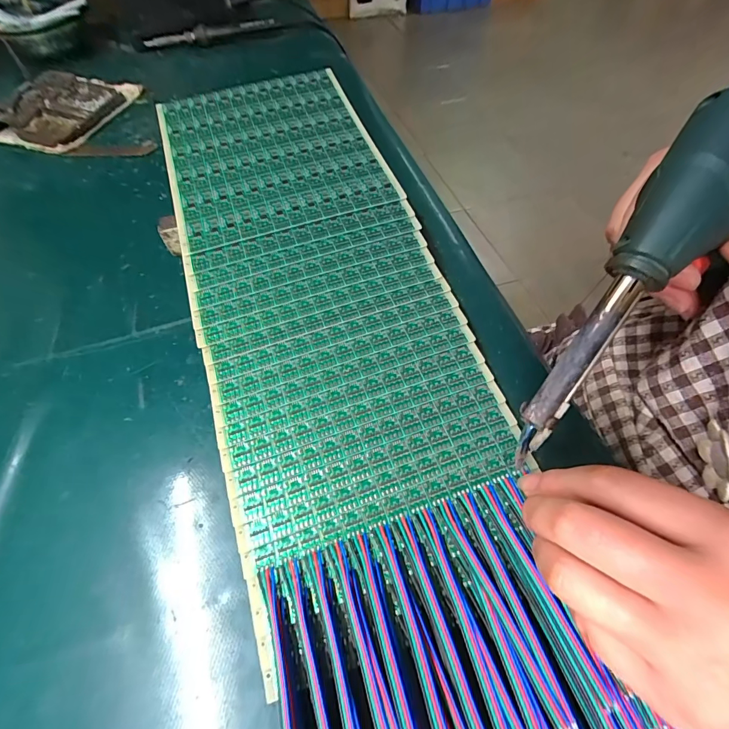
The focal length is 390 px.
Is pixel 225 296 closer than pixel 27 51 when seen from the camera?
Yes

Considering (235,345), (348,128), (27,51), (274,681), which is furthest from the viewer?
(27,51)

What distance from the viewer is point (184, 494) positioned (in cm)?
22.6

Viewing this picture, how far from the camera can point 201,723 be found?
0.174 metres

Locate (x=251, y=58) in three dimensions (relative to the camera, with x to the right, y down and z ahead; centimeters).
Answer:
(-16.4, -44.5, 56.2)

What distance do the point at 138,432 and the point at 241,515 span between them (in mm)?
99

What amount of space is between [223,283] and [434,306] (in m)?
0.142

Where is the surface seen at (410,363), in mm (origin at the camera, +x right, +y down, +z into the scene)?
(28, -1, 239)

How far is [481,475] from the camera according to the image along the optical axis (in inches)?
8.40

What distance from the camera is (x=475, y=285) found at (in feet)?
1.009

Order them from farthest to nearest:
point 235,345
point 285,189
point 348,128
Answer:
point 348,128, point 285,189, point 235,345

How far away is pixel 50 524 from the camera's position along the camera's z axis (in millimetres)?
220

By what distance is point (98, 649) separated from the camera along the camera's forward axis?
0.189 m

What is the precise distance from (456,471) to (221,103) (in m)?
0.377

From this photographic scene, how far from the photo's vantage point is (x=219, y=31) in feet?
1.825

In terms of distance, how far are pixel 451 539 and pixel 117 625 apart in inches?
6.84

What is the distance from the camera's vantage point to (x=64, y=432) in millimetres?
250

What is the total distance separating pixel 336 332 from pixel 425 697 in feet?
0.613

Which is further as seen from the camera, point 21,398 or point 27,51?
point 27,51

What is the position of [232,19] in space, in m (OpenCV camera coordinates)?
(-0.190, -0.495, 0.556)

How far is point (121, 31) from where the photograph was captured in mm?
561

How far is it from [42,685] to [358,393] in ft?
0.675

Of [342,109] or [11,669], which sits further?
[342,109]
